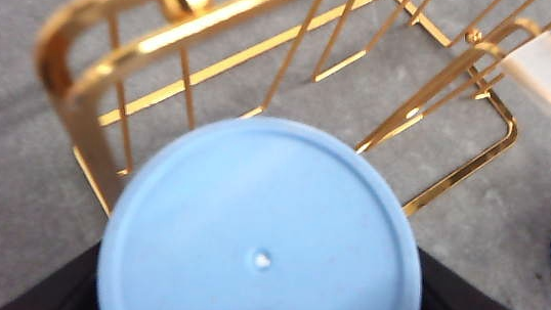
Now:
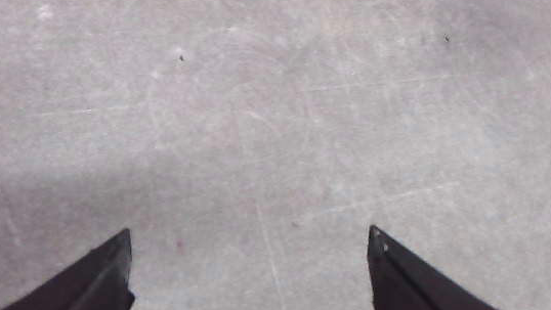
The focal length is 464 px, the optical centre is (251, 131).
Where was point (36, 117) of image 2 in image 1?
out of view
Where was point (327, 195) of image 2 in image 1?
out of view
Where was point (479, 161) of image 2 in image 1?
out of view
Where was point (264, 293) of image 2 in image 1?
out of view
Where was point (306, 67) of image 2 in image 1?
out of view
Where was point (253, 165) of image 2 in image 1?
out of view
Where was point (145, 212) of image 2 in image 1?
out of view
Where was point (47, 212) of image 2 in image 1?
out of view
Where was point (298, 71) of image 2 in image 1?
out of view
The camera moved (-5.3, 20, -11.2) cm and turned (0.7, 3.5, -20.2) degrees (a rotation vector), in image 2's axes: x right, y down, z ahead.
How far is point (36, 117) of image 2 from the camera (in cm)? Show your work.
Match in image 1: out of view, so can't triangulate
Depth ≈ 24.9 cm
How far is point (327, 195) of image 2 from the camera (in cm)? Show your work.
Match in image 1: out of view, so can't triangulate
Depth ≈ 29.0 cm
